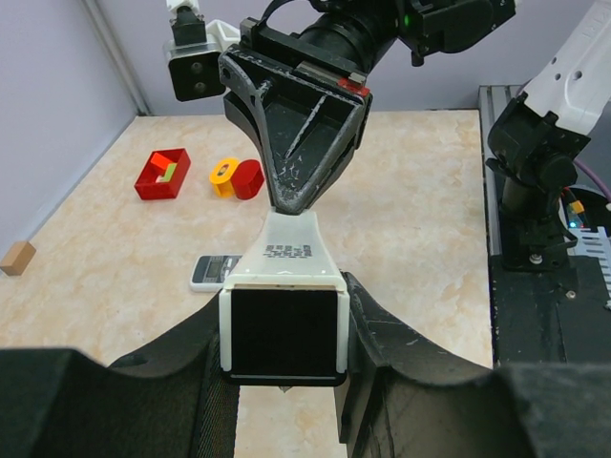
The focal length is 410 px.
How far does the point at column 122, row 128 sit from the point at column 600, row 282? Give it in millimeters. Reply in plain English.
=> ~904 mm
Camera-wise, the point at column 594, row 108 or the point at column 298, row 88, which is closer? Reply in plain English.
=> Should be the point at column 298, row 88.
At what distance from the camera does the point at column 450, row 235 appear? Give it in millimeters. Reply in plain English.
=> Close to 539 mm.
Which of the point at column 225, row 284 and the point at column 122, row 128 is the camera farther from? Reply in plain English.
=> Looks like the point at column 122, row 128.
Find the real distance, not the image one, between the point at column 516, row 351 and the point at column 450, row 235. Give it in millimeters. Reply in plain English.
=> Around 168 mm, point to point.
distance from camera to the point at column 516, row 351? Give it in millimeters. Reply in plain English.
=> Roughly 420 mm from the viewpoint.
